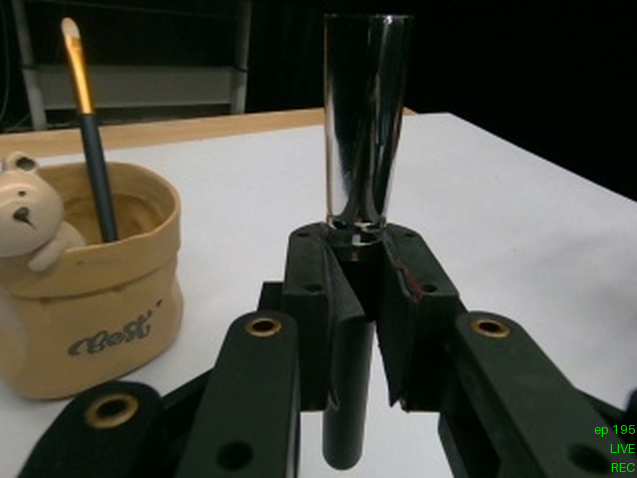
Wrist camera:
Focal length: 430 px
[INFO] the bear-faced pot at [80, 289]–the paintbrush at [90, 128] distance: 7.6cm
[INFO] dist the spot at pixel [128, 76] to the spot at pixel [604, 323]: 164.9cm
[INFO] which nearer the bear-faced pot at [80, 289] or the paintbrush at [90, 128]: the bear-faced pot
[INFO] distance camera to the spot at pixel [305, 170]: 40.3cm
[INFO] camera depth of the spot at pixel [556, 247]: 37.0cm
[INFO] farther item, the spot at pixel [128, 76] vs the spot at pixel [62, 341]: the spot at pixel [128, 76]
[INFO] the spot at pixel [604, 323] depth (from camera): 29.6cm
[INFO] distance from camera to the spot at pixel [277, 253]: 29.2cm
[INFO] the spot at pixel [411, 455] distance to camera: 19.2cm
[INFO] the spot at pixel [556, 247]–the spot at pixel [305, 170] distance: 22.8cm
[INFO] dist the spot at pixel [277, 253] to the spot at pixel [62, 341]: 15.1cm
